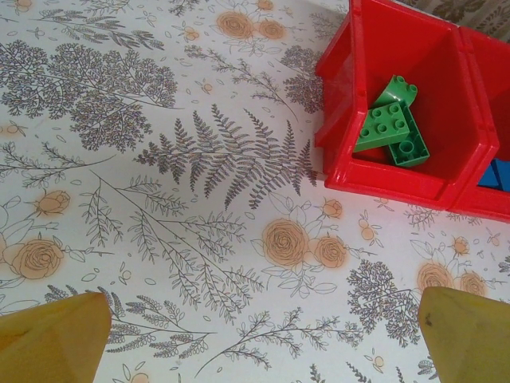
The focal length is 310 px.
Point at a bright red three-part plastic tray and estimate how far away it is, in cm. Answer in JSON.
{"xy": [457, 67], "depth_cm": 28.5}
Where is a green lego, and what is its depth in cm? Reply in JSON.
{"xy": [385, 128], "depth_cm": 28.1}
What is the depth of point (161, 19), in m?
0.309
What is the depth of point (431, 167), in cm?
29.1
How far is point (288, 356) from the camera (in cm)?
22.4
